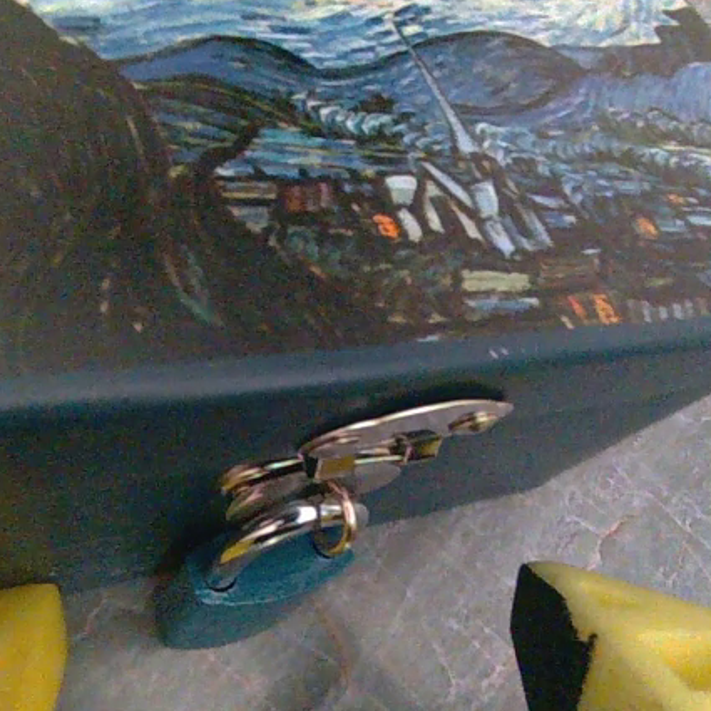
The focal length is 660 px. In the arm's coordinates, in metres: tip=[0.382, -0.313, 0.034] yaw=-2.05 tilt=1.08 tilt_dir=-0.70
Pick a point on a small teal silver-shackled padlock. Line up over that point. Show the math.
Small teal silver-shackled padlock: pixel (248, 584)
Where the gripper would land: (287, 598)
Error right in the picture ≈ -0.006 m
Error up in the picture ≈ 0.001 m
Picture right, in the arm's axes = (cos(yaw), sin(yaw)) = (cos(-2.05), sin(-2.05)) = (-0.461, -0.887)
Picture up, in the arm's axes = (-sin(yaw), cos(yaw)) = (0.887, -0.461)
Move = error right * picture right + error up * picture up = -0.006 * (-0.461, -0.887) + 0.001 * (0.887, -0.461) = (0.004, 0.005) m
New position = tip + move = (0.382, -0.313) + (0.004, 0.005) = (0.386, -0.308) m
Length of the move = sqrt(0.004^2 + 0.005^2) = 0.006 m
Already lined up (within 0.02 m)? 0.006 < 0.02, so yes
